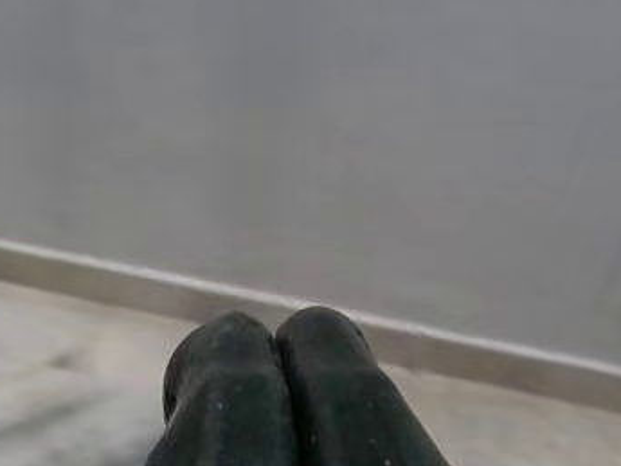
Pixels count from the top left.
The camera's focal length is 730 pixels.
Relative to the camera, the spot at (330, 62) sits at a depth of 95.9 centimeters.
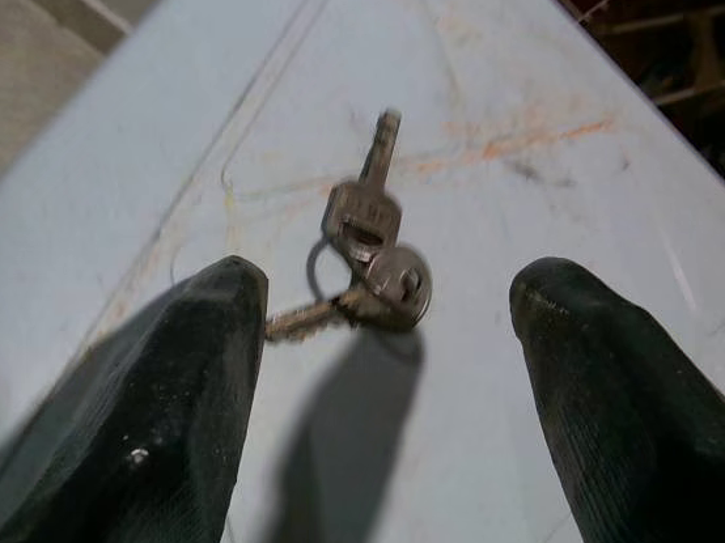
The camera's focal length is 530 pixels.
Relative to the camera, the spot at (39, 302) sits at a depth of 8.6 centimeters.
